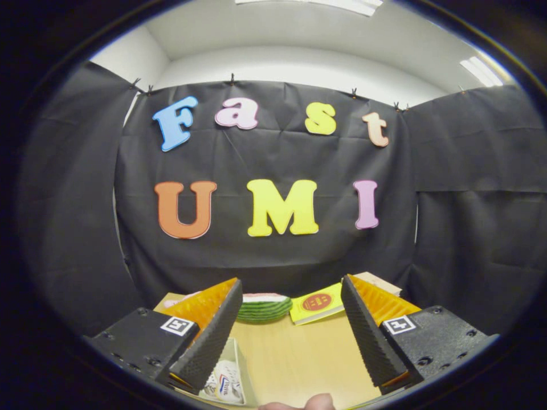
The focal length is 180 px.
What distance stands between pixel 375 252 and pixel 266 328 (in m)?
0.746

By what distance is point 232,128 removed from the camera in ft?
2.597

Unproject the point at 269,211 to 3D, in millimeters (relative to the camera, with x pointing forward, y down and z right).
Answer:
(824, 34, -17)

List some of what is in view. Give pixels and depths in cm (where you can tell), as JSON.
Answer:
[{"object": "white shoe", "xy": [224, 385]}, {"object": "green striped watermelon-slice toy", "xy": [264, 308], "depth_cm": 54.3}, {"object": "yellow booklet", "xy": [315, 304], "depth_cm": 57.0}, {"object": "wooden table", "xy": [295, 353]}]

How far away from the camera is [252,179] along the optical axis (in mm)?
814

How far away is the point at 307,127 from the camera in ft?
2.698

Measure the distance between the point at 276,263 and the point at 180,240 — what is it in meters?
0.481

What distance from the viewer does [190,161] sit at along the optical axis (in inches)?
30.81

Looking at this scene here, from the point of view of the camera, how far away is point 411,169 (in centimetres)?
89.5

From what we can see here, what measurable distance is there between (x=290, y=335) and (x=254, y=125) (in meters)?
0.994

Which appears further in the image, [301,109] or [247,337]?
[301,109]

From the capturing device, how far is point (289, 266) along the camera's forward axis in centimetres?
83.7

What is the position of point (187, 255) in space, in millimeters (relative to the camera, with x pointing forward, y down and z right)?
(791, 276, -424)

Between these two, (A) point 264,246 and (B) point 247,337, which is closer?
(B) point 247,337

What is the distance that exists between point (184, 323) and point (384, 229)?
106.5cm

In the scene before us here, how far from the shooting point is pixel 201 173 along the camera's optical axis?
79.1 cm

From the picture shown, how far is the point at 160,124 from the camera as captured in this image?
2.435 ft
